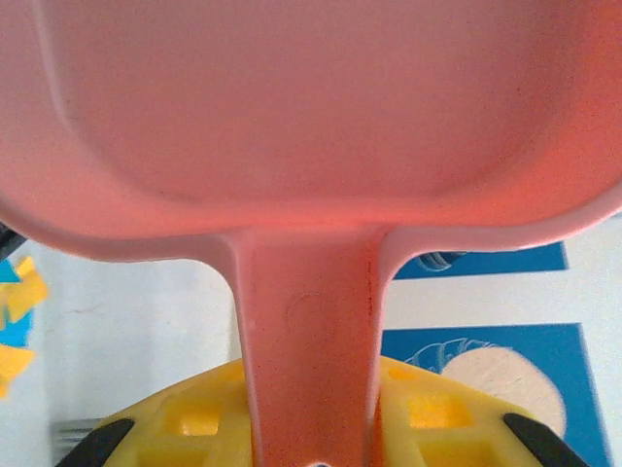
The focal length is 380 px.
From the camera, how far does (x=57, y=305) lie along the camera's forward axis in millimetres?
421

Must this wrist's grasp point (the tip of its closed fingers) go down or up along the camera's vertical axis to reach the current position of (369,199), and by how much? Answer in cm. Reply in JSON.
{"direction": "up", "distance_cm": 4.3}

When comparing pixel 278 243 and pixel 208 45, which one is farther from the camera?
pixel 208 45

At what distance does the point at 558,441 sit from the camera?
6.0 centimetres

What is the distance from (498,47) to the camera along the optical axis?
0.085 metres

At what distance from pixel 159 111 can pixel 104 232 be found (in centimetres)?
3.8

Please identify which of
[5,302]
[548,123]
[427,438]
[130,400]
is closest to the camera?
[427,438]

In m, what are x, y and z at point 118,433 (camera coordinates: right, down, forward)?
(-0.032, 0.033, 0.062)

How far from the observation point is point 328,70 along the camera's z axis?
87 millimetres

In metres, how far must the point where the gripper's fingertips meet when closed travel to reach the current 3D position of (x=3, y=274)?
0.401

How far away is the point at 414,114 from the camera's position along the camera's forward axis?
0.088 m

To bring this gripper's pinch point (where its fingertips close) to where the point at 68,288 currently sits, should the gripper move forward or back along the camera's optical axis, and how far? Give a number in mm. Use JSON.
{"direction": "forward", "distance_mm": 345}

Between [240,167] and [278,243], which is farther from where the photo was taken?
[240,167]

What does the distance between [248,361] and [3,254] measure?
8.6 cm

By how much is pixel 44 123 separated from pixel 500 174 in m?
0.101

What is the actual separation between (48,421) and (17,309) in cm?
12.5

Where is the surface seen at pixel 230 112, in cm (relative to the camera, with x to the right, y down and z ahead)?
(-1.9, -2.8, 8.9)

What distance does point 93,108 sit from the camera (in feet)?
0.291

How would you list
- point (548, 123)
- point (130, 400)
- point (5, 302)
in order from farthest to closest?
point (130, 400)
point (5, 302)
point (548, 123)

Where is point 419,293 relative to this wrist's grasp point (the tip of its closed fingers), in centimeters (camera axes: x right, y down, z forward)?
(24.3, 10.2, 77.3)

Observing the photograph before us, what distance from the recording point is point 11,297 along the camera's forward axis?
0.369m

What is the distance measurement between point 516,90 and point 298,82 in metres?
0.049

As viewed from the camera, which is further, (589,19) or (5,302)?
(5,302)

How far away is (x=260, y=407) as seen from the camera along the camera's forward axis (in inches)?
2.68

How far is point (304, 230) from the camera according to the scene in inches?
2.53

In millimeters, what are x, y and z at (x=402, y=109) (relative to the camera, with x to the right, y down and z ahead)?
(21, -28, 88)

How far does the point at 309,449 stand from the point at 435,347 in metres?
0.825
